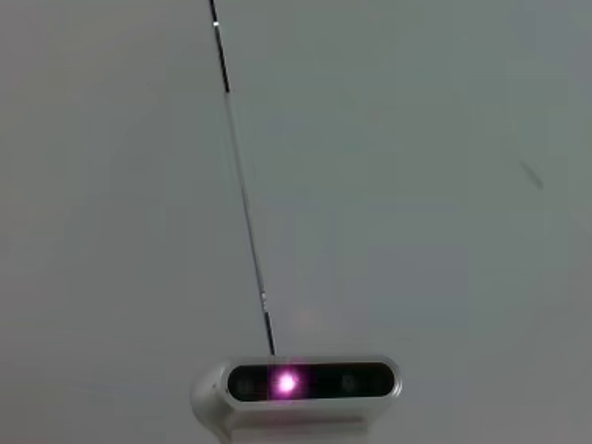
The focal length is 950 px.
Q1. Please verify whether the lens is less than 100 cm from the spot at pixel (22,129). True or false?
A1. True

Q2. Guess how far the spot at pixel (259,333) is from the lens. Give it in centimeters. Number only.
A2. 73.0

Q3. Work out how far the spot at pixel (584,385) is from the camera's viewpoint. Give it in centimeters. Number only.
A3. 71.9

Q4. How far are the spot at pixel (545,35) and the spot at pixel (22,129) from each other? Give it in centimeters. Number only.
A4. 40.0

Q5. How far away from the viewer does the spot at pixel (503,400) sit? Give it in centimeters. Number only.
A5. 72.4

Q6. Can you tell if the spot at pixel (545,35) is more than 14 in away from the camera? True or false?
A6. True

